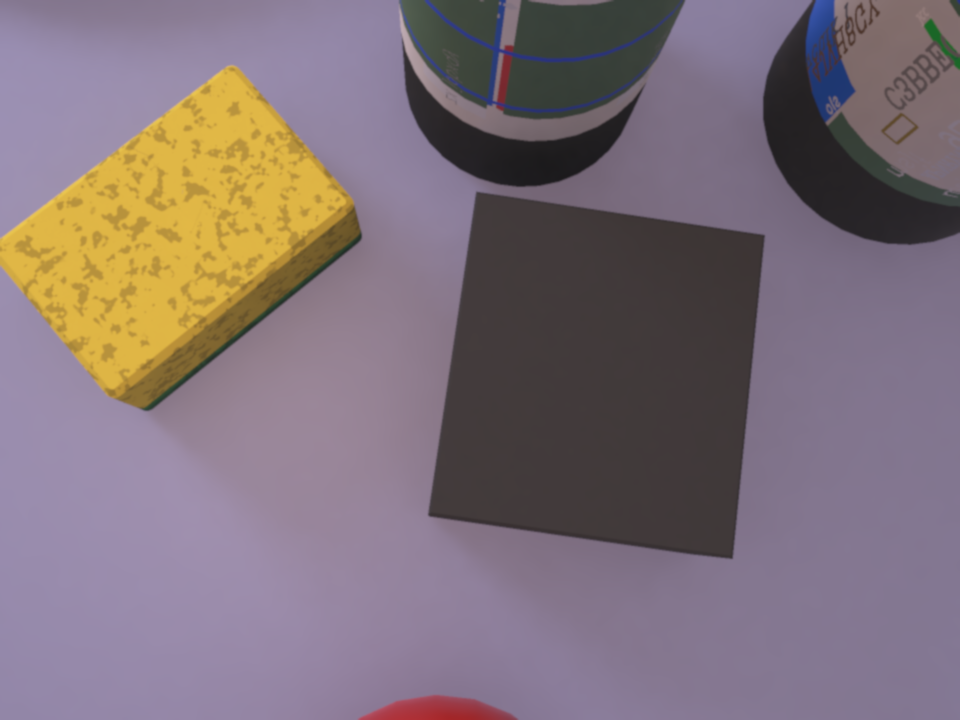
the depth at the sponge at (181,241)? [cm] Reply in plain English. 28.4 centimetres, roughly.
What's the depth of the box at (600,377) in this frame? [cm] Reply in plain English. I'd say 27.4 centimetres.
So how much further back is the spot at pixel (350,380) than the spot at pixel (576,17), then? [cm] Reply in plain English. Around 9.7 centimetres deeper.
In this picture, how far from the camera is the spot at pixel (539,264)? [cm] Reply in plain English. About 27.9 centimetres.
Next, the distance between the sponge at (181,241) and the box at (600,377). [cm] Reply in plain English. Roughly 12.2 centimetres.
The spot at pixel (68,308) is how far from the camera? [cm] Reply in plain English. Close to 28.0 centimetres.
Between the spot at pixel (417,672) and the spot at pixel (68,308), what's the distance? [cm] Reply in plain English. Around 14.4 centimetres.
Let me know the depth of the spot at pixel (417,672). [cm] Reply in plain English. It's about 30.2 centimetres away.
